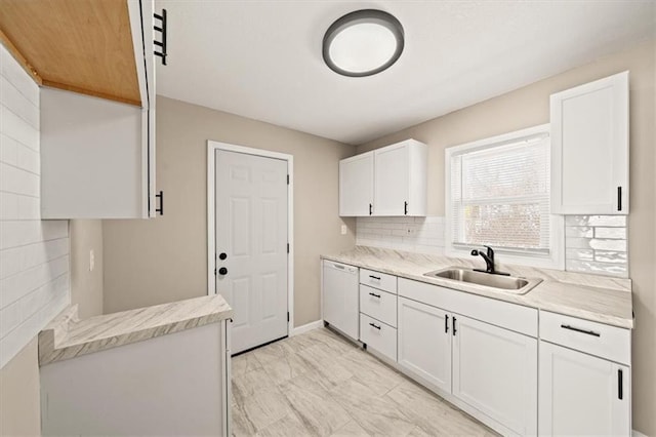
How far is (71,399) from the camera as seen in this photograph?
1.06 meters

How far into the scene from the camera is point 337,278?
3.06 meters

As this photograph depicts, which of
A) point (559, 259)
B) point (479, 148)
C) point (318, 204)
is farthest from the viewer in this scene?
point (318, 204)

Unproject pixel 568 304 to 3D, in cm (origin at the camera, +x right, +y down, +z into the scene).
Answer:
(136, 48, 143)

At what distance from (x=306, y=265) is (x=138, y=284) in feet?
5.64

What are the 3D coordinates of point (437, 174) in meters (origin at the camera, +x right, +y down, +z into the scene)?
(1.19, -0.48, 2.76)

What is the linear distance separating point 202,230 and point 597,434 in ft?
10.0

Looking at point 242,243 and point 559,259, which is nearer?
point 559,259

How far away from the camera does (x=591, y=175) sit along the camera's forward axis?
1.55 metres

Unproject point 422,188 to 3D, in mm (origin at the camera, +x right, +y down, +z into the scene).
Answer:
(1053, -336, 2812)

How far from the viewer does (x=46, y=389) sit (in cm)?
102

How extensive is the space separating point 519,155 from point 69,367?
318 centimetres

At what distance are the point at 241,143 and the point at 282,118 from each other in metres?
0.52

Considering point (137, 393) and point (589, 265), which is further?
point (589, 265)

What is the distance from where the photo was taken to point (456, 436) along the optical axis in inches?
65.6

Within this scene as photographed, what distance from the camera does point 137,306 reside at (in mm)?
2158

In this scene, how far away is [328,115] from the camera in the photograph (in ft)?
8.84

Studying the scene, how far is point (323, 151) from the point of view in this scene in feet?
11.1

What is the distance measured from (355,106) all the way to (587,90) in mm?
1647

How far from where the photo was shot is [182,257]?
2.38 metres

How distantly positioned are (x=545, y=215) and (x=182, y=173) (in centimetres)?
316

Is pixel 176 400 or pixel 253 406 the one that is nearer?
pixel 176 400

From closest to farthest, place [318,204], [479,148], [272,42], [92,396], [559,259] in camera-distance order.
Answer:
[92,396], [272,42], [559,259], [479,148], [318,204]
